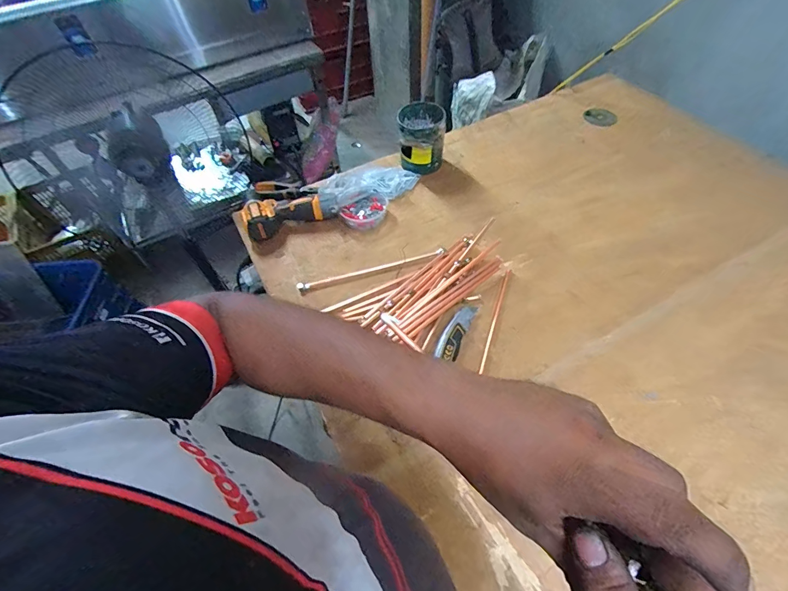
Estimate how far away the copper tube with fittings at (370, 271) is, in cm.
78.8
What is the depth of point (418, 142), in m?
0.89
